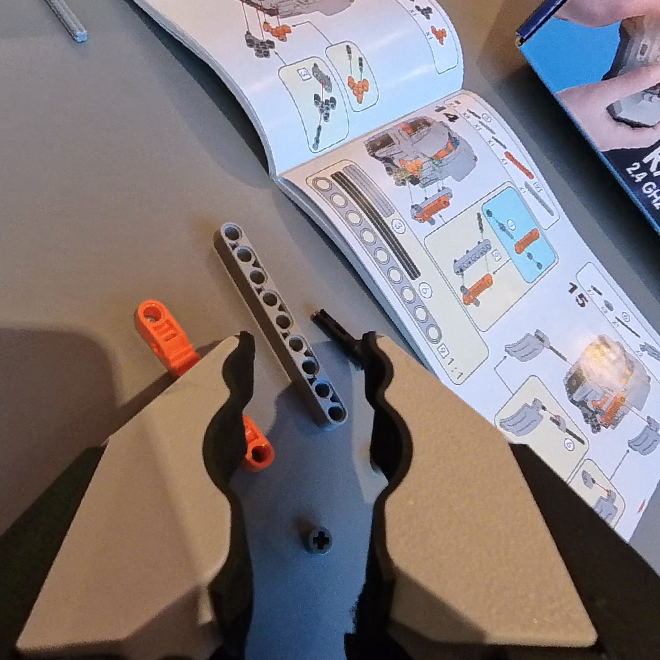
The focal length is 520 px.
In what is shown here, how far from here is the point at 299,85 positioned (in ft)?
0.638

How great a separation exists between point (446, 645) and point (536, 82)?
1.011 feet

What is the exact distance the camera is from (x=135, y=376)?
0.462ft

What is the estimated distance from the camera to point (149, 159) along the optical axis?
17.2 centimetres

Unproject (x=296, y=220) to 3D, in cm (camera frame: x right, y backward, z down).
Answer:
(-1.3, -18.8, -3.7)

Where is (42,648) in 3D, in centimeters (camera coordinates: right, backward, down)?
(-3.5, -5.8, 3.8)

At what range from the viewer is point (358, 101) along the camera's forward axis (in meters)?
0.211

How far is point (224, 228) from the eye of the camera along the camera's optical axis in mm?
166

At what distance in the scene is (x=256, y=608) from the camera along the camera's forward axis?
0.128 meters

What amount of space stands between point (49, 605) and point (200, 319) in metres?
0.101

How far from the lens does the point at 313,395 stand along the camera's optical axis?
0.155 m

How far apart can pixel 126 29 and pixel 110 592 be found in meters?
0.191

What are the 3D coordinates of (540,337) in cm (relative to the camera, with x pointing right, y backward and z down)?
(8.5, -21.5, 0.5)

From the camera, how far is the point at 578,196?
0.273m

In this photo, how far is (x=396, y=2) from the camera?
0.780 feet
